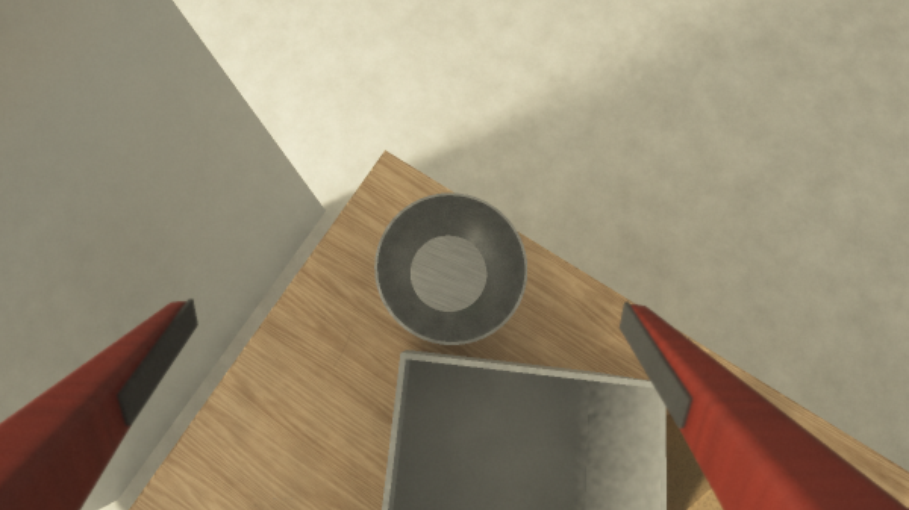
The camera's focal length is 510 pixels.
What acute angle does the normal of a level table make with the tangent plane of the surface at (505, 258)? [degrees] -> About 36 degrees
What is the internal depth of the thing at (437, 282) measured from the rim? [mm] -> About 39 mm
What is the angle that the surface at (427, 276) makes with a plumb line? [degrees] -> About 90 degrees
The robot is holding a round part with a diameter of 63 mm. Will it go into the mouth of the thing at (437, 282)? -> Yes
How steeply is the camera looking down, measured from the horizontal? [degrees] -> About 80 degrees
